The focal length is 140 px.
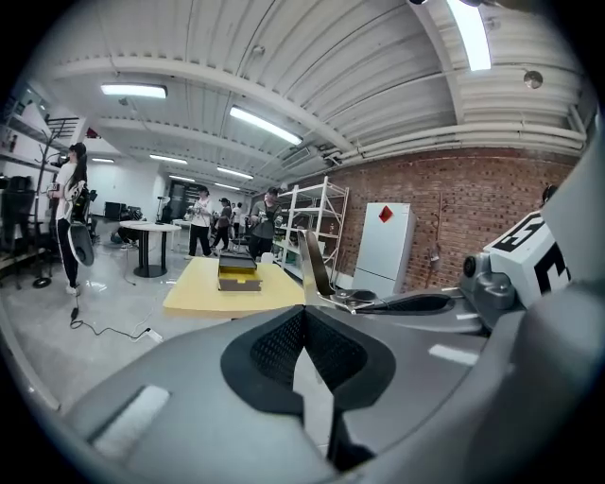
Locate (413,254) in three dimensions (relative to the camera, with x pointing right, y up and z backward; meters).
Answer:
(4.099, -0.604, -4.746)

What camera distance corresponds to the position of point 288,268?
867.4 centimetres

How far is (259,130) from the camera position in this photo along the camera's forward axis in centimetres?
664.2

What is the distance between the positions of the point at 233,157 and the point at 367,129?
10.253 metres

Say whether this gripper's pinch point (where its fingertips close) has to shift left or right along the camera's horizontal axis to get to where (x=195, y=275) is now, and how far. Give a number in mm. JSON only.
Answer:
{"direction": "left", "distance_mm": 1459}

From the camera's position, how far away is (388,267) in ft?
13.139

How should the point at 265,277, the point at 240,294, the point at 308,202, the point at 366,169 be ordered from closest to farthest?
1. the point at 240,294
2. the point at 265,277
3. the point at 366,169
4. the point at 308,202

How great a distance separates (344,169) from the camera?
25.749 feet

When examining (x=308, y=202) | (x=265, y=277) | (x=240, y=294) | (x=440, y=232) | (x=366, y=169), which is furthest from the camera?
(x=308, y=202)

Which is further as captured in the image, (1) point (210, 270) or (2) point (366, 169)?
(2) point (366, 169)

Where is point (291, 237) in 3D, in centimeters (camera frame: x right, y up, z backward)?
(-107.5, 9.9, -973.2)

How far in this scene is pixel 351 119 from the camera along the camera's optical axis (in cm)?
502.4

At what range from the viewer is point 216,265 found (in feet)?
6.957

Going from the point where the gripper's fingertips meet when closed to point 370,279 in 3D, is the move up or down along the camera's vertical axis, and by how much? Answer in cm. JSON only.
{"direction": "down", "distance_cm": 129.3}

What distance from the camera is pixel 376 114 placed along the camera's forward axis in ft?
14.133

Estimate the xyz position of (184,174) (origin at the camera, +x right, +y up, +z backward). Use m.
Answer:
(-13.593, 7.207, -12.125)

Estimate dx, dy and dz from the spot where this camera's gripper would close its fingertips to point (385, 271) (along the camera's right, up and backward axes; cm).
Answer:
(241.3, -96.3, -394.5)

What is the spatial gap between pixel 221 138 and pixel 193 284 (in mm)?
10006

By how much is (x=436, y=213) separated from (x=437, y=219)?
0.252m

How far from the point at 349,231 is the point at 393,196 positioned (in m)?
2.796

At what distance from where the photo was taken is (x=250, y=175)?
1182.2 centimetres

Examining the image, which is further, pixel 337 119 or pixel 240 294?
pixel 337 119

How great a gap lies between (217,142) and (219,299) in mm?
10227

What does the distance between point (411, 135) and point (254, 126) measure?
7.535 meters

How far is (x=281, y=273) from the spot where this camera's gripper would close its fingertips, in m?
2.476

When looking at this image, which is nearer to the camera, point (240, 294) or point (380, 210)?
point (240, 294)

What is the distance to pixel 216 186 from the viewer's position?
13979mm
